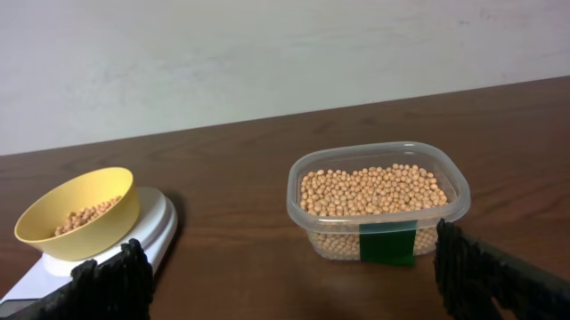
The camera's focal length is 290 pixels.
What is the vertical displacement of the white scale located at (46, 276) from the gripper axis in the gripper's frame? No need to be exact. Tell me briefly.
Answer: I'd say 7 inches down.
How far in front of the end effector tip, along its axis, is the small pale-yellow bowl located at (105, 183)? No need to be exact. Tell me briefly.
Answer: Close to 10 inches.
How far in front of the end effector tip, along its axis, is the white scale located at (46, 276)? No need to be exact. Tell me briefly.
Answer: 6 inches in the pointing direction.
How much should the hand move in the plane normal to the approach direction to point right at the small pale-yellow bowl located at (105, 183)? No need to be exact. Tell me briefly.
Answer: Go 9 inches to the left and 4 inches down.
